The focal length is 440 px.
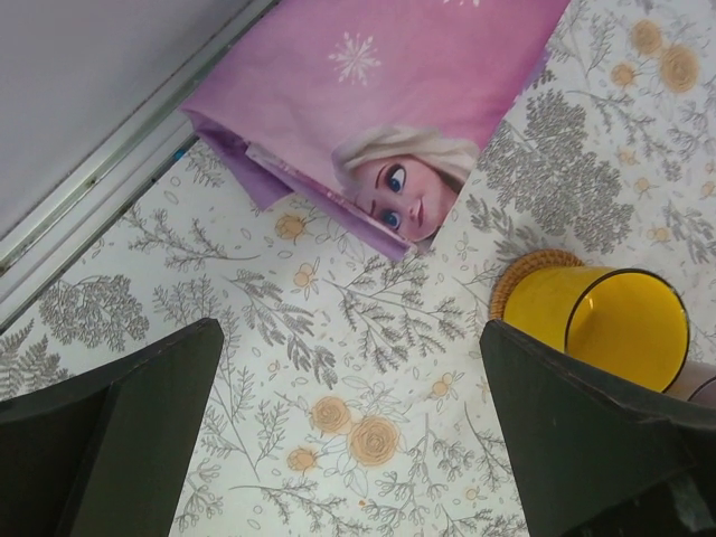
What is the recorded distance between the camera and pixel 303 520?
1.063 feet

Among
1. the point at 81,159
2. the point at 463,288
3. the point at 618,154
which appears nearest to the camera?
the point at 81,159

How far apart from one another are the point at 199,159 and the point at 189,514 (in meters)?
0.25

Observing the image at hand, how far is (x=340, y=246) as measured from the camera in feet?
1.05

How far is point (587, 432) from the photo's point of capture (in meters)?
0.08

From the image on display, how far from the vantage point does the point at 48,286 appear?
0.936ft

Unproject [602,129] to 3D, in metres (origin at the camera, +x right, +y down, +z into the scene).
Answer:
(0.201, -0.121, 0.358)

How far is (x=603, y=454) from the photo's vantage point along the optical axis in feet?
0.26

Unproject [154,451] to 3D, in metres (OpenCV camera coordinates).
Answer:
(-0.049, 0.042, 0.103)

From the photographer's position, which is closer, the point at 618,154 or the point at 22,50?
the point at 22,50

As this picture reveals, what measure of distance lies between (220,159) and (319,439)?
0.698ft

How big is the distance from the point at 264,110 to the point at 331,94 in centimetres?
4.5

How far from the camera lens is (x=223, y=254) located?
304 millimetres

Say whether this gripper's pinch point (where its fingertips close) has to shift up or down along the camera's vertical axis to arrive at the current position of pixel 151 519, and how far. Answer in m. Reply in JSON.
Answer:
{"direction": "down", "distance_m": 0.040}

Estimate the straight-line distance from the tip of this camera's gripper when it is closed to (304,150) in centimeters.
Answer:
16.4

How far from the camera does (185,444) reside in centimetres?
12.1

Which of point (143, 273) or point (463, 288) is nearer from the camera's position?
point (143, 273)

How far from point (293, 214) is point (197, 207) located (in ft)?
0.22

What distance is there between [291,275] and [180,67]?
16.3 cm

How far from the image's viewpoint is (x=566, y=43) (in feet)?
1.14

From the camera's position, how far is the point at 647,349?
0.29m

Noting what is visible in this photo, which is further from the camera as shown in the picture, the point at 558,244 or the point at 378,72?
the point at 558,244

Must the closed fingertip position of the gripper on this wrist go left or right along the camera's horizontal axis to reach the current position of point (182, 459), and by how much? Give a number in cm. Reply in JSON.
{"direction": "left", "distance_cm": 4.5}

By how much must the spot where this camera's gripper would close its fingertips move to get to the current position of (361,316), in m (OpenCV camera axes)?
(0.005, 0.012, 0.176)

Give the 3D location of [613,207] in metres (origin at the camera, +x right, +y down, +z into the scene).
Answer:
(0.213, -0.057, 0.363)

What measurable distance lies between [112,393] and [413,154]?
258 mm

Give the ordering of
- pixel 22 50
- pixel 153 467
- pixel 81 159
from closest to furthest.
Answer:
pixel 153 467, pixel 22 50, pixel 81 159
